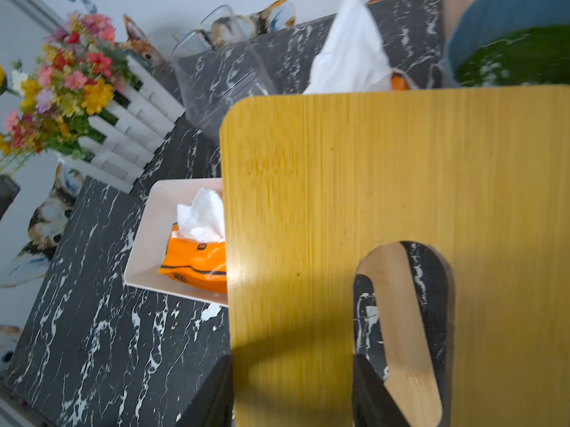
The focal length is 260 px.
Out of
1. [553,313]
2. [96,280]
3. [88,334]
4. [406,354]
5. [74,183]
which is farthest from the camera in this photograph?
[74,183]

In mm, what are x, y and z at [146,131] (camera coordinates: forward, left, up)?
(518, 272, 150)

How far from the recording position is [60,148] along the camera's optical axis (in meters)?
0.44

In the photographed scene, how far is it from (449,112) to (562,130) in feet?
0.12

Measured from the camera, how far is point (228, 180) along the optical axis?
3.48 inches

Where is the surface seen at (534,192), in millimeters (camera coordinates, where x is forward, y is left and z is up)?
(83, -84, 6)

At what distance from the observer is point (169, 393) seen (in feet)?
1.14

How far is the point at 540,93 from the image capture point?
84 millimetres

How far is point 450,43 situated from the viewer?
0.21m

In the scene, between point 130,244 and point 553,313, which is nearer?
point 553,313

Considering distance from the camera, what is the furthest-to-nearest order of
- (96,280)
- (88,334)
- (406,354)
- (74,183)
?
(74,183)
(96,280)
(88,334)
(406,354)

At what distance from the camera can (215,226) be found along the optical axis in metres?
0.28

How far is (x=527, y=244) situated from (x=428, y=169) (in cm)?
3.8

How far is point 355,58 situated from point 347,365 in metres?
0.24

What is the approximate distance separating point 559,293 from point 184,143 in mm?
544

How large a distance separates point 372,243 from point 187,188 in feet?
1.01

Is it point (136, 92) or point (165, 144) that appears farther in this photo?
point (165, 144)

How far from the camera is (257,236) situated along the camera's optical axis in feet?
0.29

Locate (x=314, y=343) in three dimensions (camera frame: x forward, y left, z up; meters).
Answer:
(0.087, -0.010, -0.042)

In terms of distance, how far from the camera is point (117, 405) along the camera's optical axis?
37.8cm

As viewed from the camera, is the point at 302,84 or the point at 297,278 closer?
the point at 297,278

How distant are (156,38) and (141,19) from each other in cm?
4.3

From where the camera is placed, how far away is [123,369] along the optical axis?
394 millimetres
